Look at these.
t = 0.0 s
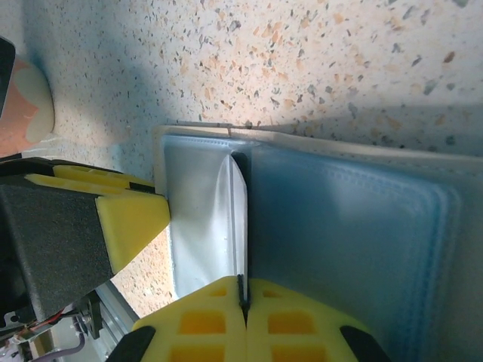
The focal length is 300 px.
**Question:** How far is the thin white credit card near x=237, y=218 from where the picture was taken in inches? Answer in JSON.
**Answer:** {"value_in": 4.7}

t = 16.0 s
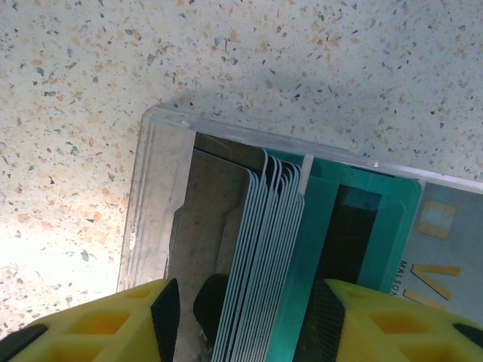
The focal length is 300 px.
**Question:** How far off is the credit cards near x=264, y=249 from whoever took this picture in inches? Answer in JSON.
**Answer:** {"value_in": 3.3}

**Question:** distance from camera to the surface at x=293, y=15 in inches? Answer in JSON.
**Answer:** {"value_in": 4.8}

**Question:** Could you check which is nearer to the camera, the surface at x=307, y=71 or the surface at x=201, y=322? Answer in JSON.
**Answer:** {"value": "surface at x=201, y=322"}

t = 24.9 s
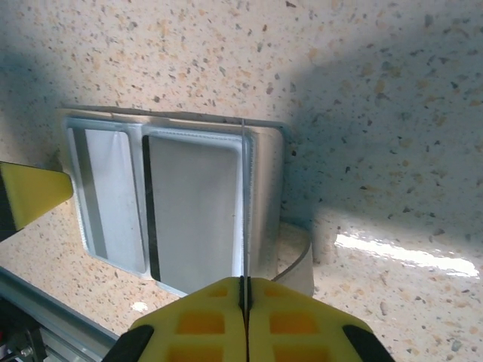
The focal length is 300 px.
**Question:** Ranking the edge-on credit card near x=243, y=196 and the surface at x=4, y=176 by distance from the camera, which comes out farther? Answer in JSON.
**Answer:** {"value": "surface at x=4, y=176"}

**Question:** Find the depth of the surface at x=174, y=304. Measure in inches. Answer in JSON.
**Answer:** {"value_in": 2.9}

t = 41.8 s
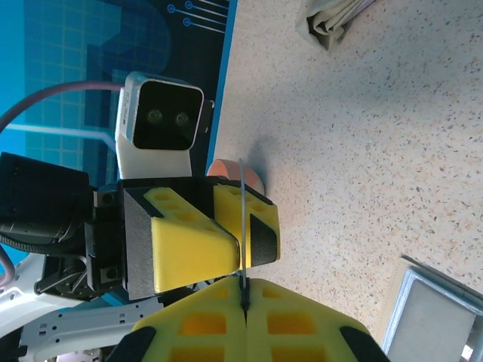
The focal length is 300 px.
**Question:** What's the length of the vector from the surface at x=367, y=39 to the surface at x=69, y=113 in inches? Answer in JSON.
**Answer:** {"value_in": 24.5}

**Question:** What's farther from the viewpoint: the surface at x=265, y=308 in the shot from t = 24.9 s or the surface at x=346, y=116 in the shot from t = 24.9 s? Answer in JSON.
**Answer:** {"value": "surface at x=346, y=116 in the shot from t = 24.9 s"}

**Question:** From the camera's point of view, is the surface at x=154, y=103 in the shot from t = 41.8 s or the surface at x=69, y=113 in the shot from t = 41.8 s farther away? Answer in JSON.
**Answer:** {"value": "surface at x=69, y=113 in the shot from t = 41.8 s"}

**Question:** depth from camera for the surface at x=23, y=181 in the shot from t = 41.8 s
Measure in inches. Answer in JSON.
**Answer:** {"value_in": 7.9}

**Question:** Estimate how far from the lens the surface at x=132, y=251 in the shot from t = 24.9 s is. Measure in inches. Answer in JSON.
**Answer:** {"value_in": 7.1}

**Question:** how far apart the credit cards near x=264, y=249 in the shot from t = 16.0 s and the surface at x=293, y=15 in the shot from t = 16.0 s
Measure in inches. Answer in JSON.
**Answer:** {"value_in": 3.9}

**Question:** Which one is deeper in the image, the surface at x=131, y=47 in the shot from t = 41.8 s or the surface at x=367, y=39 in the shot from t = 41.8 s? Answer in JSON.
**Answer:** {"value": "surface at x=131, y=47 in the shot from t = 41.8 s"}

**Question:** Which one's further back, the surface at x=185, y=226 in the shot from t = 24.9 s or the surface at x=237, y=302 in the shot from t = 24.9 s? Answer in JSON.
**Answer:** {"value": "surface at x=185, y=226 in the shot from t = 24.9 s"}

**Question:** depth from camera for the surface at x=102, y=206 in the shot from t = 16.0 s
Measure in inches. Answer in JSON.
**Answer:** {"value_in": 4.8}

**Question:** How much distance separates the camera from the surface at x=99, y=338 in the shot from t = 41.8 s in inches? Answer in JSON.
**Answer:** {"value_in": 17.2}

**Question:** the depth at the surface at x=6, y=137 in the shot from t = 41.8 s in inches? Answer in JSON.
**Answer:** {"value_in": 24.6}

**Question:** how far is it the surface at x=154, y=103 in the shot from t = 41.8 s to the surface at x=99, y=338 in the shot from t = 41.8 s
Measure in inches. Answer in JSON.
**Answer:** {"value_in": 16.3}

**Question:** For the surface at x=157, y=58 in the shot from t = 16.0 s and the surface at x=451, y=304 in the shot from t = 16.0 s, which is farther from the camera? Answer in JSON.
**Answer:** {"value": "surface at x=157, y=58 in the shot from t = 16.0 s"}

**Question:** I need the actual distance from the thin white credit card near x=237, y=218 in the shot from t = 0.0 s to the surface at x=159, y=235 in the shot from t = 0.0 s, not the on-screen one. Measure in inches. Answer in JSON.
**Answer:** {"value_in": 3.6}

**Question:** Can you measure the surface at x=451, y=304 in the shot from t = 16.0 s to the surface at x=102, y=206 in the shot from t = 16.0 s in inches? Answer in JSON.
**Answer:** {"value_in": 5.1}

